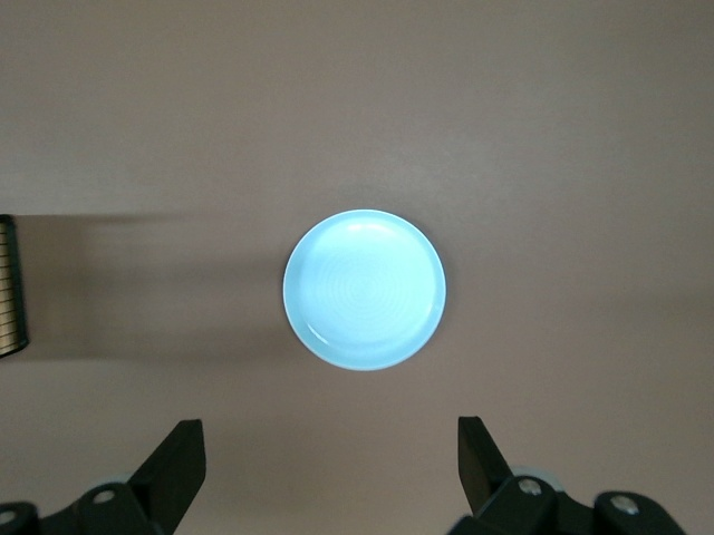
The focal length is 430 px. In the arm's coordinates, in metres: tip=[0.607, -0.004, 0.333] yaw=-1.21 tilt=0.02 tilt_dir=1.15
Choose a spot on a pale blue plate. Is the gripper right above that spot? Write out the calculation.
Pale blue plate: at (365, 283)
Where the gripper would land: (351, 291)
Offset right in the image: about 0.016 m
Offset up in the image: about 0.008 m
Image right, in the arm's axes = (cos(yaw), sin(yaw)) = (cos(-1.21), sin(-1.21)) = (0.353, -0.936)
Image up, in the arm's axes = (-sin(yaw), cos(yaw)) = (0.936, 0.353)
Move = offset right * image right + offset up * image up = 0.016 * (0.353, -0.936) + 0.008 * (0.936, 0.353) = (0.013, -0.012) m
New position = tip + move = (0.607, -0.004) + (0.013, -0.012) = (0.620, -0.016) m
Distance to move = sqrt(0.013^2 + (-0.012)^2) = 0.018 m
Lined up (within 0.02 m)? 0.018 < 0.02, so yes
